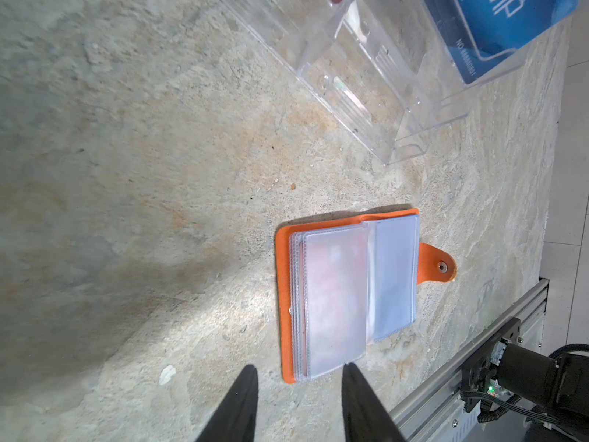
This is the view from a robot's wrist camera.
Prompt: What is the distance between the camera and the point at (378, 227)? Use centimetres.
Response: around 19.0 cm

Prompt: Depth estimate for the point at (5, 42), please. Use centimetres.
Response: around 8.9 cm

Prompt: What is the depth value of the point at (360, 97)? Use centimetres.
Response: around 18.1 cm

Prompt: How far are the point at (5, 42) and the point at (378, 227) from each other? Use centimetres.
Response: around 20.2 cm

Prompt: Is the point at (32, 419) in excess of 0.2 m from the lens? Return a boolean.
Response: false

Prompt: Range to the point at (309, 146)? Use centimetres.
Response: around 16.0 cm

